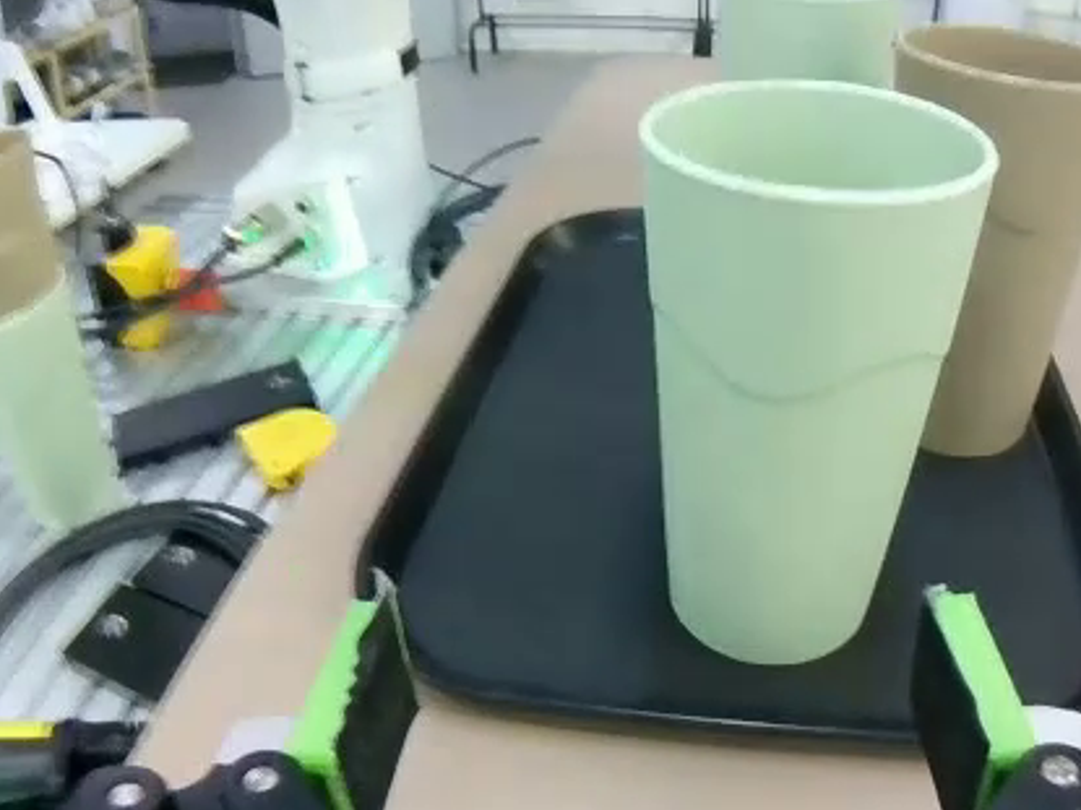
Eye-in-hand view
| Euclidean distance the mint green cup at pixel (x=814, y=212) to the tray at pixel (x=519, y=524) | 0.186m |
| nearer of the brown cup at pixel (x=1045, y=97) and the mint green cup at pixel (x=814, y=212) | the mint green cup |
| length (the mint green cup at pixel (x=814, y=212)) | 0.167m |
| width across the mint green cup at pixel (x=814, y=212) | 0.072m |
